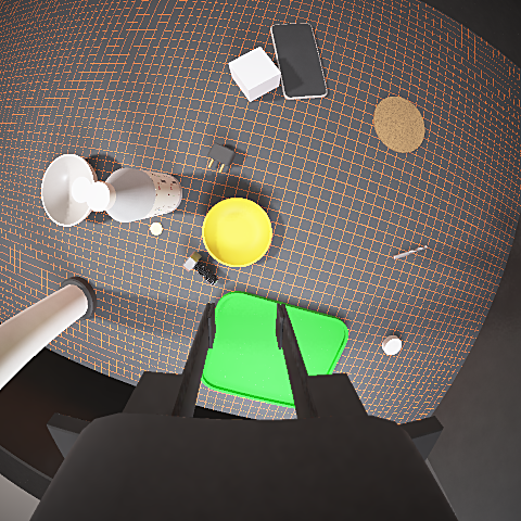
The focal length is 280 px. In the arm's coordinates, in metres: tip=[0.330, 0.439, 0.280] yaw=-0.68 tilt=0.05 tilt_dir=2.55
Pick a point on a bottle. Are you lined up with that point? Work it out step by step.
Bottle: pixel (135, 194)
Going straight down, the gripper lands at: (256, 233)
Error right in the image ~ -0.133 m
Error up in the image ~ 0.065 m
Image right, in the arm's axes = (cos(yaw), sin(yaw)) = (cos(-0.68), sin(-0.68)) = (0.778, -0.629)
Image up, in the arm's axes = (-sin(yaw), cos(yaw)) = (0.629, 0.778)
Move = error right * image right + error up * image up = -0.133 * (0.778, -0.629) + 0.065 * (0.629, 0.778) = (-0.063, 0.134) m
New position = tip + move = (0.330, 0.439) + (-0.063, 0.134) = (0.267, 0.573) m
Distance to move = sqrt((-0.063)**2 + 0.134**2) = 0.148 m
Lined up (within 0.02 m)? 0.148 >= 0.02, so no
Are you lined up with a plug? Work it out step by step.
Plug: pixel (220, 155)
Going straight down, the gripper lands at: (256, 233)
Error right in the image ~ -0.056 m
Error up in the image ~ 0.122 m
Image right, in the arm's axes = (cos(yaw), sin(yaw)) = (cos(-0.68), sin(-0.68)) = (0.778, -0.629)
Image up, in the arm's axes = (-sin(yaw), cos(yaw)) = (0.629, 0.778)
Move = error right * image right + error up * image up = -0.056 * (0.778, -0.629) + 0.122 * (0.629, 0.778) = (0.033, 0.130) m
New position = tip + move = (0.330, 0.439) + (0.033, 0.130) = (0.363, 0.569) m
Distance to move = sqrt(0.033**2 + 0.130**2) = 0.134 m
Lined up (within 0.02 m)? 0.134 >= 0.02, so no
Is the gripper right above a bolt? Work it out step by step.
Bolt: pixel (200, 268)
Going straight down, the gripper lands at: (256, 233)
Error right in the image ~ -0.090 m
Error up in the image ~ -0.057 m
Image right, in the arm's axes = (cos(yaw), sin(yaw)) = (cos(-0.68), sin(-0.68)) = (0.778, -0.629)
Image up, in the arm's axes = (-sin(yaw), cos(yaw)) = (0.629, 0.778)
Move = error right * image right + error up * image up = -0.090 * (0.778, -0.629) + (-0.057) * (0.629, 0.778) = (-0.106, 0.012) m
New position = tip + move = (0.330, 0.439) + (-0.106, 0.012) = (0.224, 0.451) m
Distance to move = sqrt((-0.106)**2 + 0.012**2) = 0.107 m
Lined up (within 0.02 m)? 0.107 >= 0.02, so no
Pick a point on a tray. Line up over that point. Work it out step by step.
Tray: pixel (255, 350)
Going straight down, the gripper lands at: (256, 233)
Error right in the image ~ 0.003 m
Error up in the image ~ -0.216 m
Image right, in the arm's axes = (cos(yaw), sin(yaw)) = (cos(-0.68), sin(-0.68)) = (0.778, -0.629)
Image up, in the arm's axes = (-sin(yaw), cos(yaw)) = (0.629, 0.778)
Move = error right * image right + error up * image up = 0.003 * (0.778, -0.629) + (-0.216) * (0.629, 0.778) = (-0.134, -0.170) m
New position = tip + move = (0.330, 0.439) + (-0.134, -0.170) = (0.196, 0.269) m
Distance to move = sqrt((-0.134)**2 + (-0.170)**2) = 0.216 m
Lined up before the move (within 0.02 m)? 0.216 >= 0.02, so no
